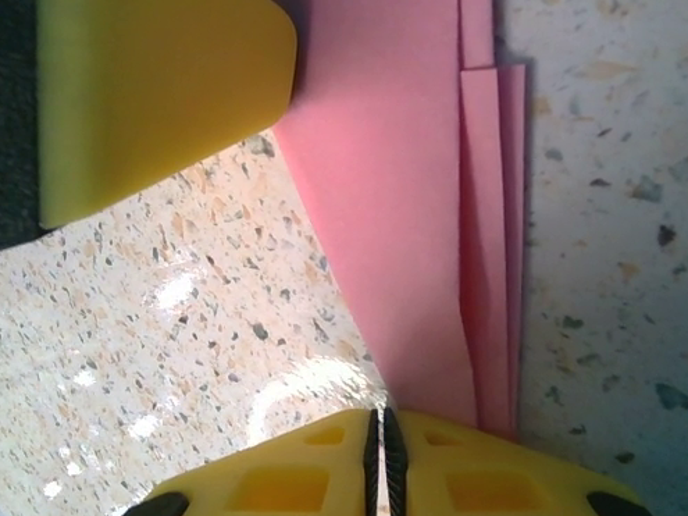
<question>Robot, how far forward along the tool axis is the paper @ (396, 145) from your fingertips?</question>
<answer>Approximately 0.6 cm.</answer>
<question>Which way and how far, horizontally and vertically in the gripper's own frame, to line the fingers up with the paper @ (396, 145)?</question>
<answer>Right: 0.1 cm, then up: 5.0 cm.</answer>
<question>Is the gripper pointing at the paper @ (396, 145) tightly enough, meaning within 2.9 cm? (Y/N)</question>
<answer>N.</answer>
